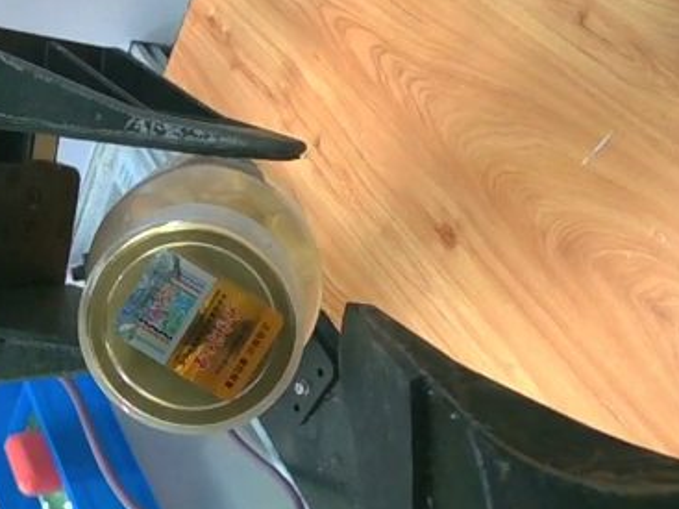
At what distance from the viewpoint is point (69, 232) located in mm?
236

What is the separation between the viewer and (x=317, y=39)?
56.8 cm

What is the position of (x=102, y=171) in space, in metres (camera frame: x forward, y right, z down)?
(0.691, -0.213, -0.075)

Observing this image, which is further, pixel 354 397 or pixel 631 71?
pixel 631 71

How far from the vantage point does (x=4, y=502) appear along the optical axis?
0.872 m

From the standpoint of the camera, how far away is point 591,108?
422 millimetres

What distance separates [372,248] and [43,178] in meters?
0.334

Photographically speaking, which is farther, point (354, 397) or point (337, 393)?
point (337, 393)

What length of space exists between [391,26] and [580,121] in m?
0.147

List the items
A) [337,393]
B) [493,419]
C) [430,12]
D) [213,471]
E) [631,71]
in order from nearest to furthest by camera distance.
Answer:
1. [493,419]
2. [631,71]
3. [430,12]
4. [337,393]
5. [213,471]

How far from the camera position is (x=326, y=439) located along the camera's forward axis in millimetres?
578

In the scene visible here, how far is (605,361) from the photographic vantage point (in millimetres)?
427

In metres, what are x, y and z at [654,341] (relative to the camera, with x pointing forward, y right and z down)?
(0.409, 0.145, 0.040)

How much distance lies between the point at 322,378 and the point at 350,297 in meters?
0.062

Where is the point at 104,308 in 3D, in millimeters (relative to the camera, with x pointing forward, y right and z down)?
(139, -42, 10)

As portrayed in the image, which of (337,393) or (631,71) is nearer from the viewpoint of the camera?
(631,71)

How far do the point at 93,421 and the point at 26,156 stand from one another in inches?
24.35

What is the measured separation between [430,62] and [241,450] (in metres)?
0.345

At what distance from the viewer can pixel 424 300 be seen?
509 mm

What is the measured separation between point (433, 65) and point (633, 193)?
14.5 centimetres

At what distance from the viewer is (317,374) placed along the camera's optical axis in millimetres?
574

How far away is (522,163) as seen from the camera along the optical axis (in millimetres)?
454

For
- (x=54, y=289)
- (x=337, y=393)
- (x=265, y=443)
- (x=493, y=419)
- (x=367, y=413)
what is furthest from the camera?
(x=265, y=443)
